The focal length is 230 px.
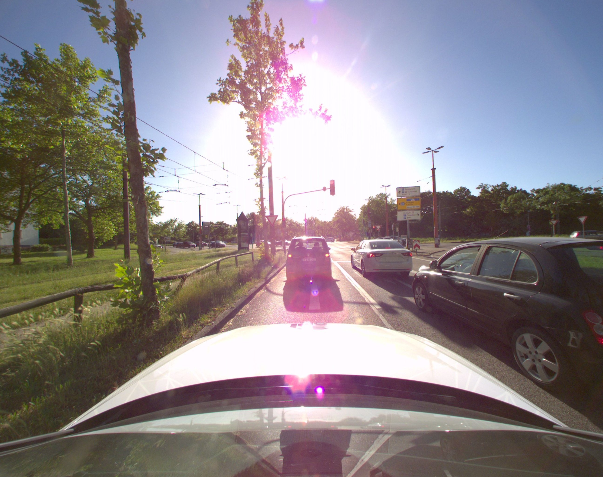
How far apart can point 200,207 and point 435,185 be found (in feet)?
152

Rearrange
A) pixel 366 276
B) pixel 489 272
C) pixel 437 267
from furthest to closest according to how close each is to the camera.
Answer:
pixel 366 276 > pixel 437 267 > pixel 489 272

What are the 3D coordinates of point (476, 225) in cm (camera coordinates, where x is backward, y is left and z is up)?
(-6092, -4612, 313)

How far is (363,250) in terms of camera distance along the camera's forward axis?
912 centimetres

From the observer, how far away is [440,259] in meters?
4.12

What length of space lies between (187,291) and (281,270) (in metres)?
6.14

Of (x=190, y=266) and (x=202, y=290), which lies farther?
(x=190, y=266)

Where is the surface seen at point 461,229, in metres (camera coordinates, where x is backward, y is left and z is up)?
(-62.37, -43.14, 2.07)

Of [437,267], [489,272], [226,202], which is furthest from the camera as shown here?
[226,202]

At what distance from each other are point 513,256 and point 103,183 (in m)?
28.8

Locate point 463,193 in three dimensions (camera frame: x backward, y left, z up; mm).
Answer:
(-65056, -45342, 12441)

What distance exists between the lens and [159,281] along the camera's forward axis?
376 cm

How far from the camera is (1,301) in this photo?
5797 millimetres

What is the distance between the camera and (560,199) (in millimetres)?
30870

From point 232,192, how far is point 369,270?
17.9 metres

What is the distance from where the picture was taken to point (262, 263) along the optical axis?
38.6ft

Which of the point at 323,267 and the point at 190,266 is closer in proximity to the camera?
the point at 323,267

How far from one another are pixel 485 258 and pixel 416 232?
73.2 meters

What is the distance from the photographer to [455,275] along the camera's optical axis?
369 centimetres

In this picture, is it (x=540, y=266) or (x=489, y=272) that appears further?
(x=489, y=272)

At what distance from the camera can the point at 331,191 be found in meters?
17.0

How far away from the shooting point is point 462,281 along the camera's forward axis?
339 cm

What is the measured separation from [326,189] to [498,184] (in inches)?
2756
